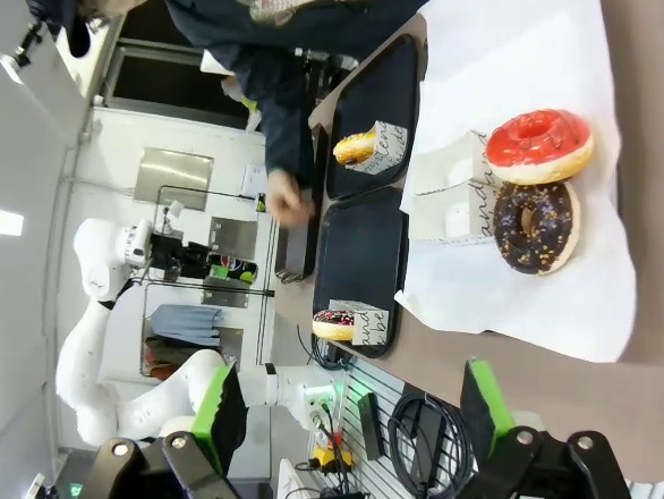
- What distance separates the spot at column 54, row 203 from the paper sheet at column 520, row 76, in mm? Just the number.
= 4145
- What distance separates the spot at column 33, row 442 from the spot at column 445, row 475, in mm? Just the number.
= 4135
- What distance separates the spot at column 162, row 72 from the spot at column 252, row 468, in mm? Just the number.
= 4241
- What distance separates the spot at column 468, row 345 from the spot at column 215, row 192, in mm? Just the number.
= 3901
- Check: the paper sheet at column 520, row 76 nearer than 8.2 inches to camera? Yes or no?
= no
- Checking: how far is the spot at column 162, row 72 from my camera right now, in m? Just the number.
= 3.849
